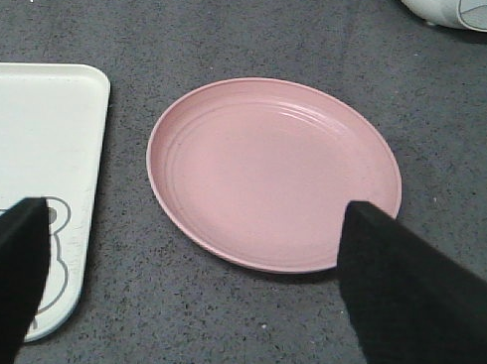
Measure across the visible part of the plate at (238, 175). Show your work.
True size ~ 19.3 cm
Opposite edges: (149, 175), (400, 175)
Apparent size = 400 - 149 = 251 px
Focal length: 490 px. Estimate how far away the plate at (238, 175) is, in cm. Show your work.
Distance = focal length * true size / apparent size = 490 * 19.3 / 251 = 37.7 cm
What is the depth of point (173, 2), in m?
0.62
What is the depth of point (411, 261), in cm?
8.9
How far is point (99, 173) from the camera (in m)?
0.41
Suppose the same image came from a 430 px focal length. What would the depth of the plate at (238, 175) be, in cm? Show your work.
Distance = focal length * true size / apparent size = 430 * 19.3 / 251 = 33.1 cm
